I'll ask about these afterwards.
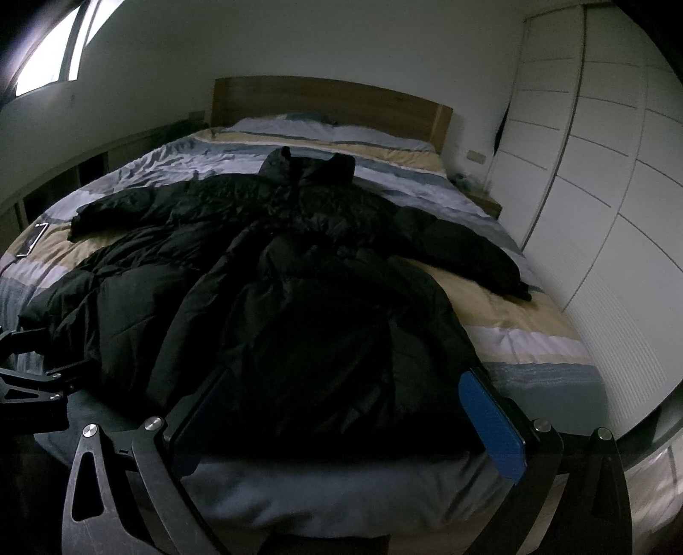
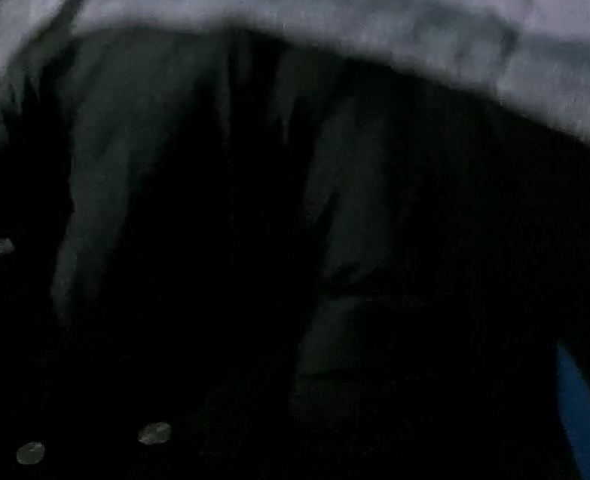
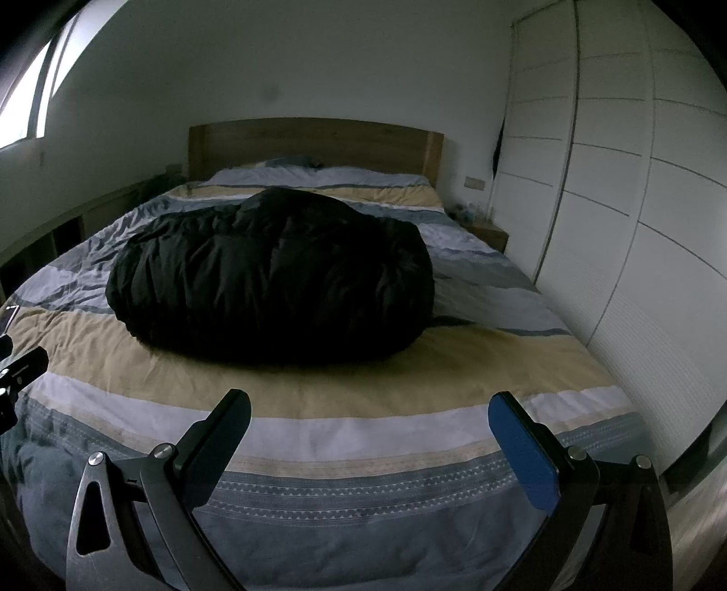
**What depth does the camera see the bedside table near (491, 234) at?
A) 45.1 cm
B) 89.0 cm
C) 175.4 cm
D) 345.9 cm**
C

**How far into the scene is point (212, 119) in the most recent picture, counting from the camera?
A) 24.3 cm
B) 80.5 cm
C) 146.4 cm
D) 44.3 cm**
C

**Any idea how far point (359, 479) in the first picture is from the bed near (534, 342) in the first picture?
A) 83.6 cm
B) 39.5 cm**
B

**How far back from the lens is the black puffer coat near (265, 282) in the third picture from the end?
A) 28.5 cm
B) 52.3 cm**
A

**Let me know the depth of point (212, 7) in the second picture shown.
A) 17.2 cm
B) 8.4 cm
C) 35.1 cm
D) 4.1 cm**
C

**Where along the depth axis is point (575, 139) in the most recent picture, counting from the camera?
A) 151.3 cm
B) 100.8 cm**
B

